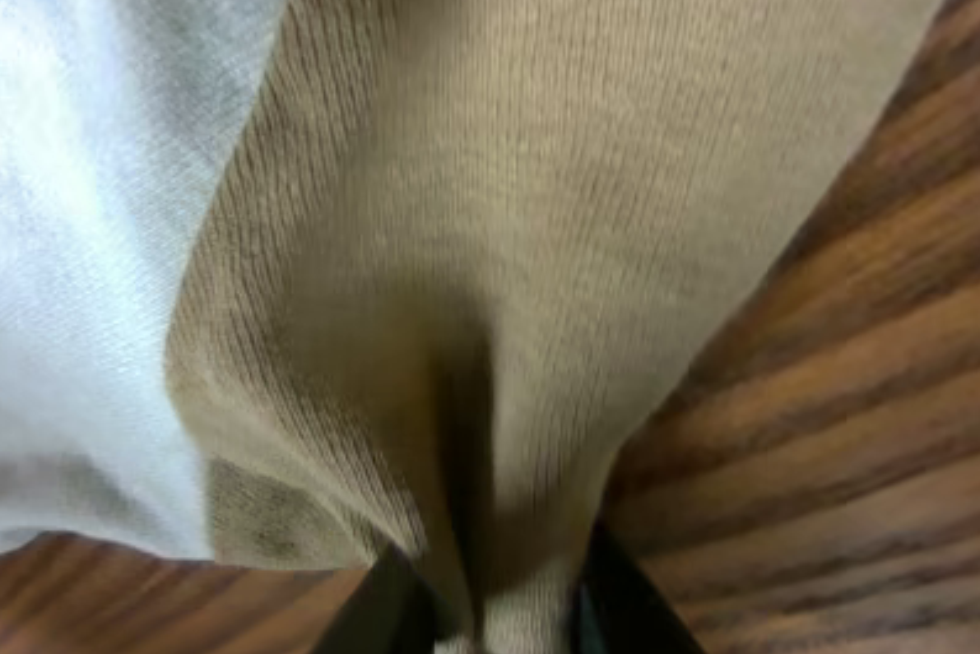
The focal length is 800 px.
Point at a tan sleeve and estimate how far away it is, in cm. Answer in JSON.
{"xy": [615, 3], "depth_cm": 5.8}
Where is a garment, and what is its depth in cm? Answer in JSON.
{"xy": [527, 43], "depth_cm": 6.2}
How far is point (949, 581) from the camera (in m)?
0.081
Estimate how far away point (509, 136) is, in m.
0.066
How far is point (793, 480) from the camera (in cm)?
8.0
